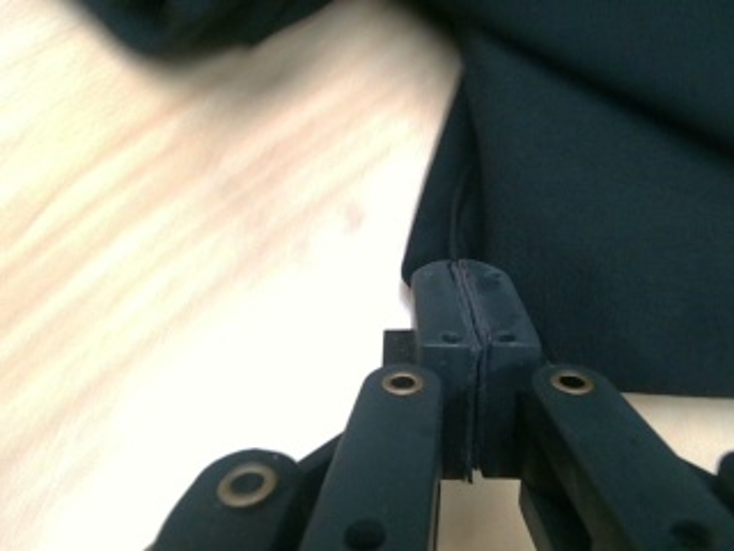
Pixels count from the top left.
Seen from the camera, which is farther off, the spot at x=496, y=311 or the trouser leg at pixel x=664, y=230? the trouser leg at pixel x=664, y=230
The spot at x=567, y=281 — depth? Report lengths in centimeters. 11.0 cm
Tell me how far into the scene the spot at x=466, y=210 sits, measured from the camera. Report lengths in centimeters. 12.3 cm
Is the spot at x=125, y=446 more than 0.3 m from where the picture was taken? no
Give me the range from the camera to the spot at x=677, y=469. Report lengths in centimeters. 5.4 cm
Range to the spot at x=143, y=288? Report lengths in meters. 0.133 m
